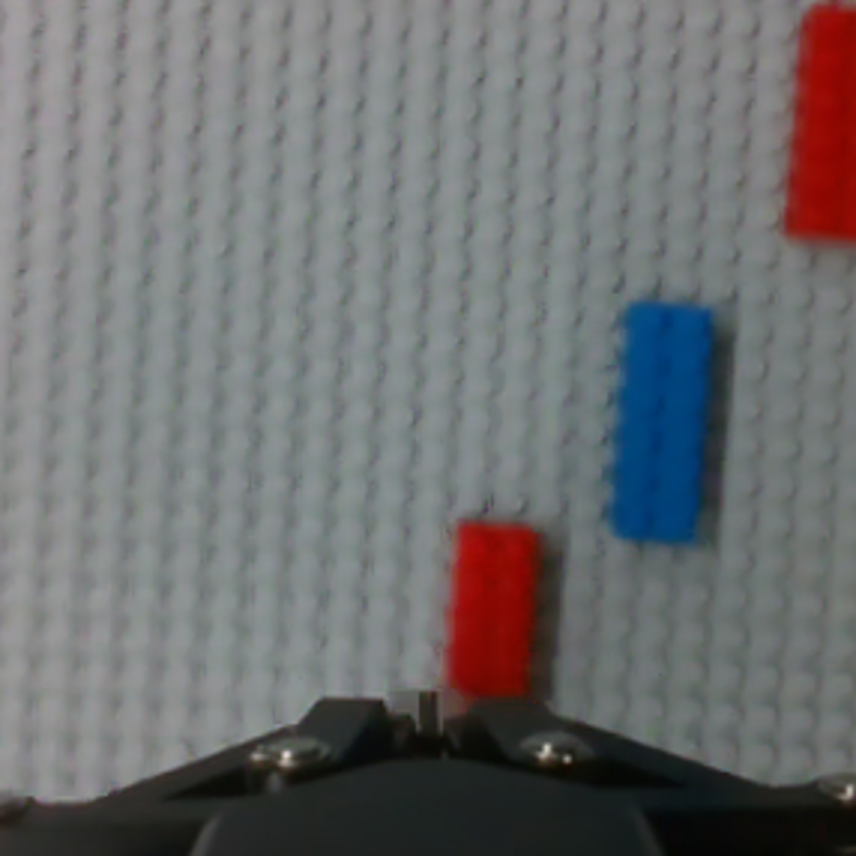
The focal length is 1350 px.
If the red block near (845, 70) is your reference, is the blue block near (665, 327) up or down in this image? down
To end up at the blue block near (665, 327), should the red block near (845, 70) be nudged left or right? left
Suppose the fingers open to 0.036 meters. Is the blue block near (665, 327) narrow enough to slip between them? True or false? true
